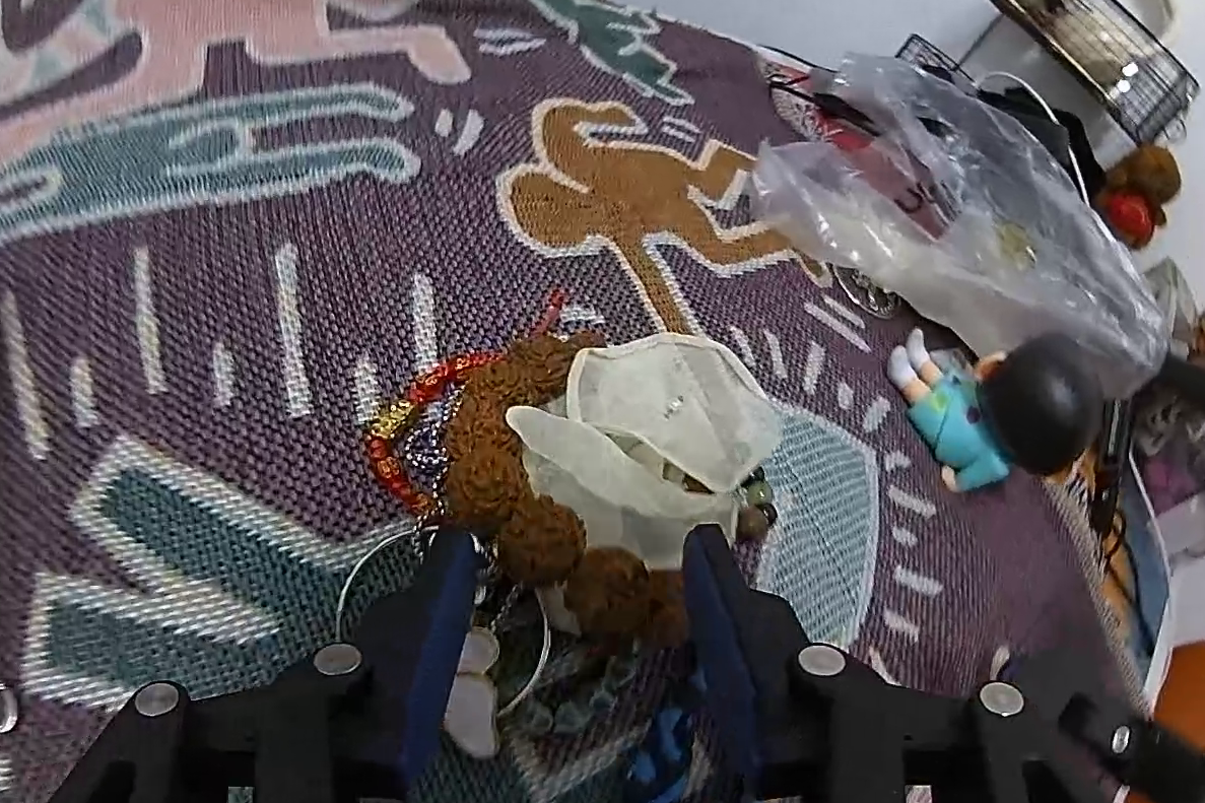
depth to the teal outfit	25.3 cm
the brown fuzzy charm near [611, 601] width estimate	1.8 cm
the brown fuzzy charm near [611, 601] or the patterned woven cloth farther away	the patterned woven cloth
